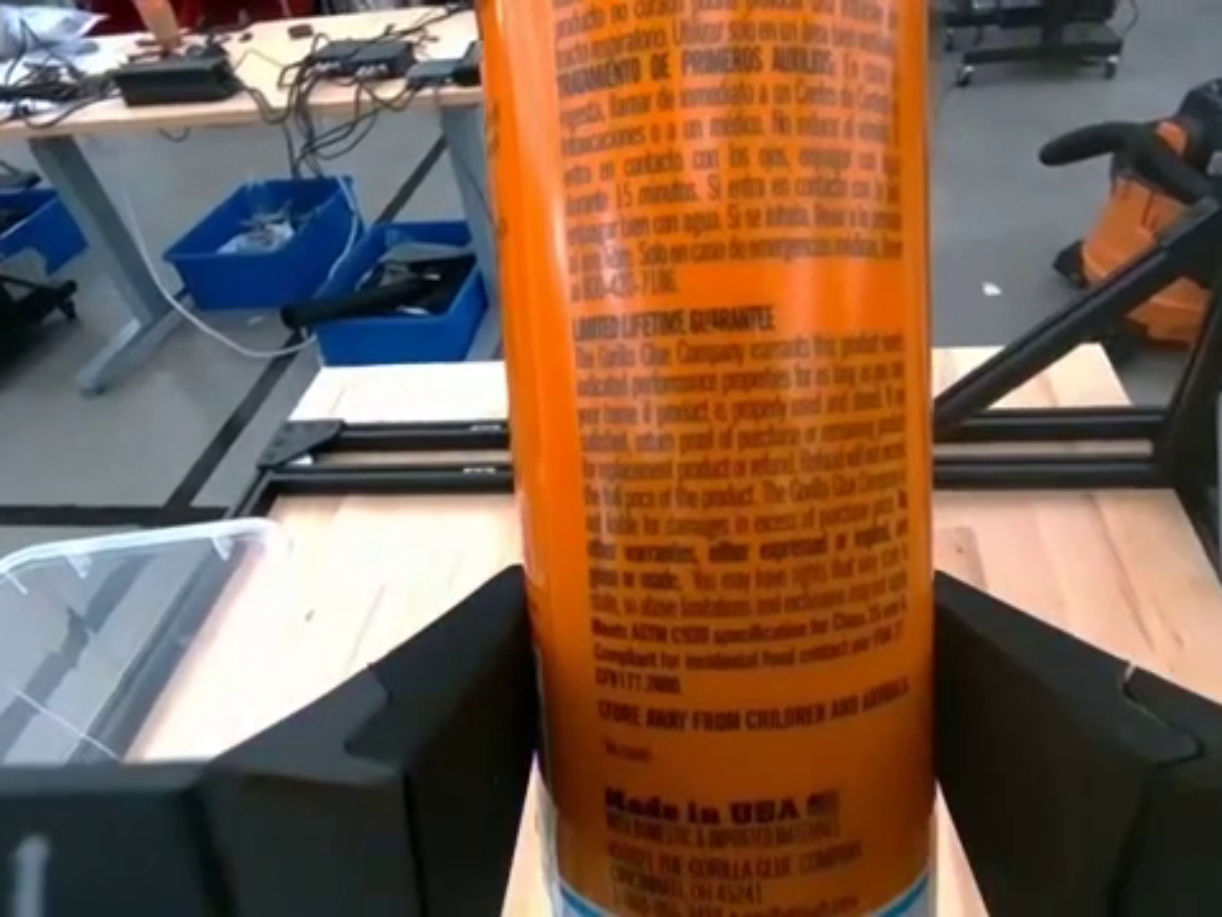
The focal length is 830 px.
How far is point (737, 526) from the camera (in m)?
0.07
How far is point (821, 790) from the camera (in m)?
0.08
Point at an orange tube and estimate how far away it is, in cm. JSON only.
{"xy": [706, 123], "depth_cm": 7.0}
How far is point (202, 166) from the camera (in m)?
3.37
